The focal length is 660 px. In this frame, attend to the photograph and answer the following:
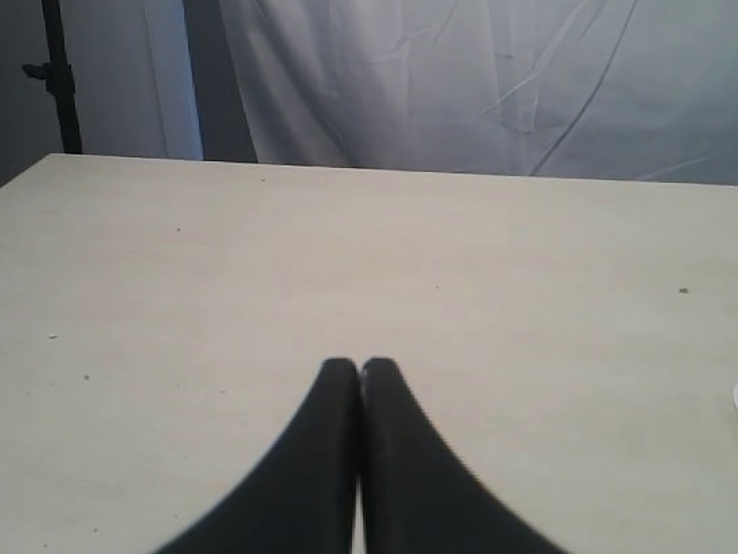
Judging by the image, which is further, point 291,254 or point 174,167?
point 174,167

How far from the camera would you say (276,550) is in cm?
6.3

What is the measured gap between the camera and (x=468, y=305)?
0.484m

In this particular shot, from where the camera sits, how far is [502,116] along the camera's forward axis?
0.806 metres

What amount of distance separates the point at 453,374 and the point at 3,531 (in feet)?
0.832

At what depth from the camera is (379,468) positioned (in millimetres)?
84

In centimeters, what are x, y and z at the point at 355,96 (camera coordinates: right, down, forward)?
(-1.7, -23.5, 84.6)

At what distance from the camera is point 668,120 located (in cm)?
78.5

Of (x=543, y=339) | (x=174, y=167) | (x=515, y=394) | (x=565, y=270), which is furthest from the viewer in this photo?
(x=174, y=167)

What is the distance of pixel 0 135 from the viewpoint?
95.0 centimetres

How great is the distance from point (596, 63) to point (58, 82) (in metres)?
0.634

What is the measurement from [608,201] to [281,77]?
481 mm

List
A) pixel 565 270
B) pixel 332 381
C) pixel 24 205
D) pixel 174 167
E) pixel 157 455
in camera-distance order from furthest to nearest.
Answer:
pixel 174 167
pixel 24 205
pixel 565 270
pixel 157 455
pixel 332 381

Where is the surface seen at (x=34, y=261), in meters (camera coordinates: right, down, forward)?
(-0.268, -0.013, 0.529)

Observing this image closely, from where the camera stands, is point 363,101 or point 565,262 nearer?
point 565,262

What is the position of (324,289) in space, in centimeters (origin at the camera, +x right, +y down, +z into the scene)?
(-3.3, 1.0, 49.8)

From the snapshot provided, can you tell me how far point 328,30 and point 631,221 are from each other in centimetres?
44.0

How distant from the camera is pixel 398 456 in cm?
8.5

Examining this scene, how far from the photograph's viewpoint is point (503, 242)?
562mm

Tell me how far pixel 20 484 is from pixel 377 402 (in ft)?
1.042

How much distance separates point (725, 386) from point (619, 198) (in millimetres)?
265

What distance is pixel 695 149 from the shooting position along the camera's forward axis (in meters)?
0.801

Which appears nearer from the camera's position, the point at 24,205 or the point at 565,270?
the point at 565,270
